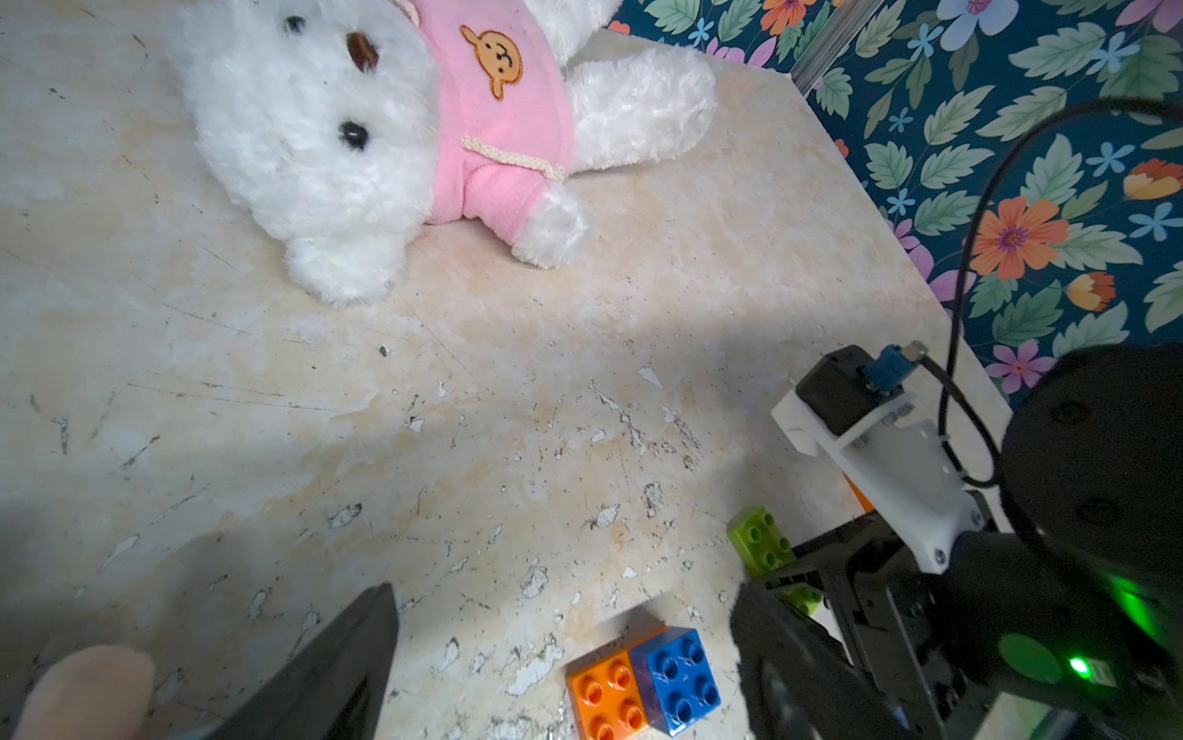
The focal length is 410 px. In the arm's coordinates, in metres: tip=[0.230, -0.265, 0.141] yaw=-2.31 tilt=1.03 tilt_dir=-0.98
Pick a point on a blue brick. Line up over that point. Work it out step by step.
Blue brick: at (675, 682)
Where the gripper would land: (476, 616)
Error right in the image ≈ 0.092 m
Error up in the image ≈ -0.026 m
Image right, in the arm's axes = (cos(yaw), sin(yaw)) = (cos(-2.31), sin(-2.31)) = (-0.674, -0.739)
Image up, in the arm's axes = (-sin(yaw), cos(yaw)) = (0.739, -0.674)
Move = error right · image right + error up · image up = 0.092 · (-0.674, -0.739) + (-0.026) · (0.739, -0.674) = (-0.081, -0.050) m
New position = tip + move = (0.230, -0.265) + (-0.081, -0.050) = (0.149, -0.315) m
Distance to move = √((-0.081)² + (-0.050)²) = 0.095 m
Lined up before moving (within 0.02 m)? 0.095 ≥ 0.02, so no
